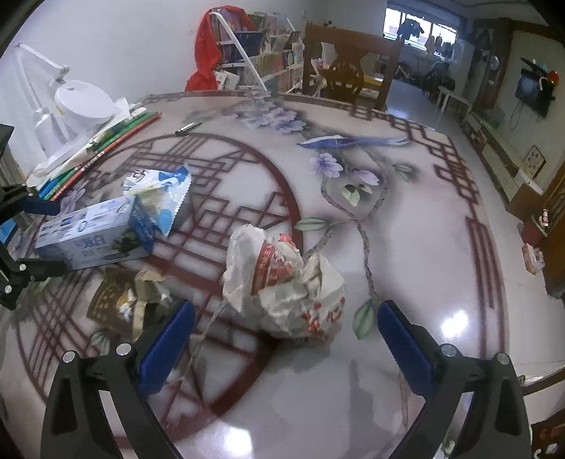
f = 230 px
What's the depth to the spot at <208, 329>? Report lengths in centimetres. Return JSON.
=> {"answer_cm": 14.7}
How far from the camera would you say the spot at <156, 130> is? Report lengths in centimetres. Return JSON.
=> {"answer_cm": 35.7}
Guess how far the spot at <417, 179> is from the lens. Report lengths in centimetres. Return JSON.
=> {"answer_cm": 26.3}
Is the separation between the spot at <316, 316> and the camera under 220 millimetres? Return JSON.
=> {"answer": true}
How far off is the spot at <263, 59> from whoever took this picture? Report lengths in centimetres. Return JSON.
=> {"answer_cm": 86.4}
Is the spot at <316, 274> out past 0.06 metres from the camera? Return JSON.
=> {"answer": true}
